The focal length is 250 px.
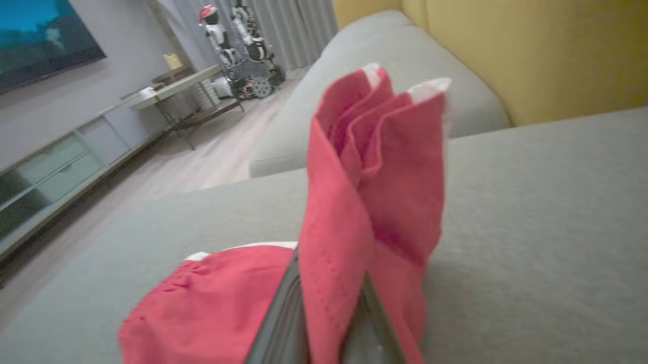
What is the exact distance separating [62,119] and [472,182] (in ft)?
9.364

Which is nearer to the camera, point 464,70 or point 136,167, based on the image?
point 464,70

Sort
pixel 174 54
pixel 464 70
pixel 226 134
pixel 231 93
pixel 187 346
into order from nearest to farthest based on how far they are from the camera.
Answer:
pixel 187 346 < pixel 464 70 < pixel 226 134 < pixel 174 54 < pixel 231 93

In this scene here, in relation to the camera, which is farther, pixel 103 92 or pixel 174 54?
pixel 174 54

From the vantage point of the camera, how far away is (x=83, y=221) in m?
1.633

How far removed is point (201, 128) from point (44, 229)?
1468 millimetres

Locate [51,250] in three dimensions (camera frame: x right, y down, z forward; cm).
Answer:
(-164.9, 29.0, 143.9)

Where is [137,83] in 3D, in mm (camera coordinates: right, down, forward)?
(-1925, -1235, 2513)

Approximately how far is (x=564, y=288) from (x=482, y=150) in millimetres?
183

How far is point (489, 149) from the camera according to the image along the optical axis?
0.938ft

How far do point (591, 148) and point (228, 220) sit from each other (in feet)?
1.378

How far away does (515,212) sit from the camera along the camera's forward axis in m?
0.204

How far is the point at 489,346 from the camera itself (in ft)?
0.465

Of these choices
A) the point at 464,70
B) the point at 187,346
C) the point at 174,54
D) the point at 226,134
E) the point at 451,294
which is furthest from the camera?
the point at 174,54

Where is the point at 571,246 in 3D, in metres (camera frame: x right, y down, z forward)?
(0.173, 0.031, 0.168)

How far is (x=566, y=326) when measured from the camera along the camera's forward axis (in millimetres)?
136

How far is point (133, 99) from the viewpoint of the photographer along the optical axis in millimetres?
2115

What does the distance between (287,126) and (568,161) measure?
0.533 meters

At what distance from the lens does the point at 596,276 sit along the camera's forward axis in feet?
0.490

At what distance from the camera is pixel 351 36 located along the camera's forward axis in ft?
5.142

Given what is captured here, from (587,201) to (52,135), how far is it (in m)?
2.879

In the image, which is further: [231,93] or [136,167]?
[231,93]

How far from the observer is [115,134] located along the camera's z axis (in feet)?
6.377
